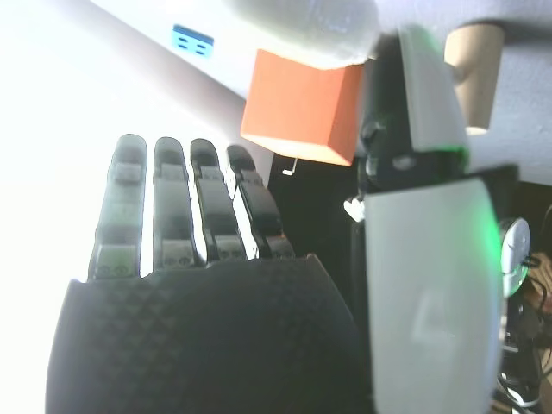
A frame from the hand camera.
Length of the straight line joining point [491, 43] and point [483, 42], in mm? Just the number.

6

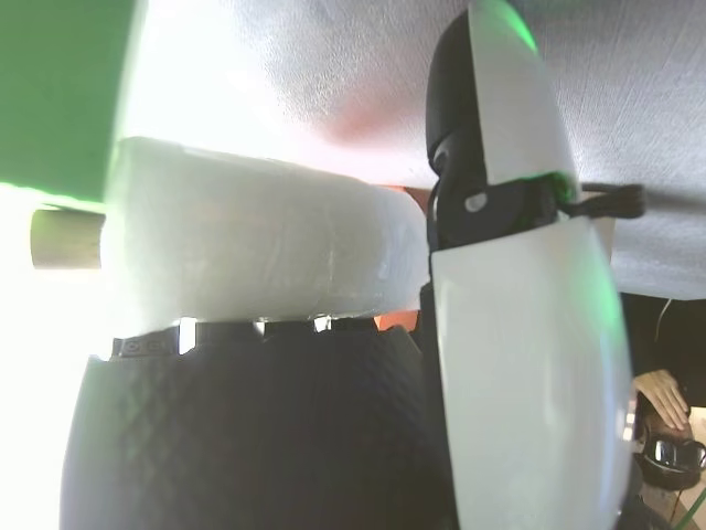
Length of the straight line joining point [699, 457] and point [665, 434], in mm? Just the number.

80

